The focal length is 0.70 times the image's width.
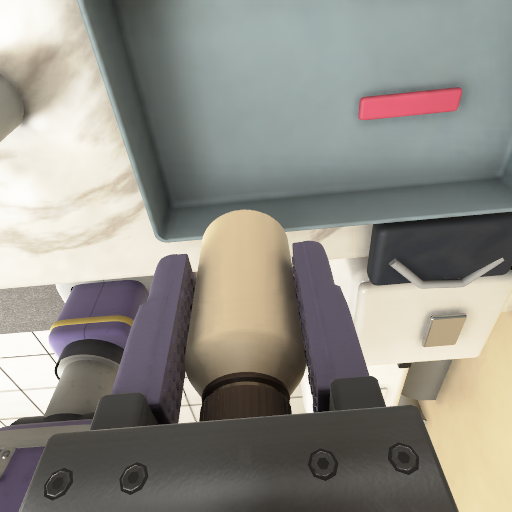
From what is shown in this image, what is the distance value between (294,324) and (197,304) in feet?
0.10

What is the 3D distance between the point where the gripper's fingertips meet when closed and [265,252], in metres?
0.01

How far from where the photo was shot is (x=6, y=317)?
5.408ft

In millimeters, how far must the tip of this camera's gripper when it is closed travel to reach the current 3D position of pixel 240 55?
170

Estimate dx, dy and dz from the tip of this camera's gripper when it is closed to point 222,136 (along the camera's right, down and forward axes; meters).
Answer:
(-0.020, -0.092, 0.140)

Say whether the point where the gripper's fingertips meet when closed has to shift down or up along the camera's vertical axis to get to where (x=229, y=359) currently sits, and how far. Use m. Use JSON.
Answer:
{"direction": "down", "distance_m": 0.023}

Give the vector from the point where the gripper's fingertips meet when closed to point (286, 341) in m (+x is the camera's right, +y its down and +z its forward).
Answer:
(0.013, 0.020, -0.032)

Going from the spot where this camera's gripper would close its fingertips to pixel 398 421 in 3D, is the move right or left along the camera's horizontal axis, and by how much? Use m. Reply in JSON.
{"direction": "right", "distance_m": 0.030}

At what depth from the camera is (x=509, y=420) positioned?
1.01 meters

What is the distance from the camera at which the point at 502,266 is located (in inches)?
13.10

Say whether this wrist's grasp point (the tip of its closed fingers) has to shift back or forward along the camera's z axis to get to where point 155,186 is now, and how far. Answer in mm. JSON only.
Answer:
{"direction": "forward", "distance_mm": 140}

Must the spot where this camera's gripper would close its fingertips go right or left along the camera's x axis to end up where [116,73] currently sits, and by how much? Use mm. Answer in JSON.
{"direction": "left", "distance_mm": 76}

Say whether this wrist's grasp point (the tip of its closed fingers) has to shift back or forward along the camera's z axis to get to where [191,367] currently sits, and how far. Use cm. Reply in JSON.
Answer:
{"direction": "back", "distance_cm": 2.9}

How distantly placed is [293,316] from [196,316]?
0.095ft

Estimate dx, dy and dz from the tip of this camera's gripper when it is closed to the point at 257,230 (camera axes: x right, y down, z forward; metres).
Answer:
(0.005, -0.013, 0.002)

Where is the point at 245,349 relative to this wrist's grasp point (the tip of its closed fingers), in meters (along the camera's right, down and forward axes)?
(0.002, 0.021, -0.036)

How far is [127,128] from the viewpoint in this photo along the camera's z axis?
222 mm

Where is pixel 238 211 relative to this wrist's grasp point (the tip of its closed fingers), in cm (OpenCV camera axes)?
(-0.2, -2.1, 1.1)

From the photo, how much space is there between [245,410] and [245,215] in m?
0.07

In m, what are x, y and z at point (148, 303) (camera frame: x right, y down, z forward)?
(-0.032, 0.014, 0.108)
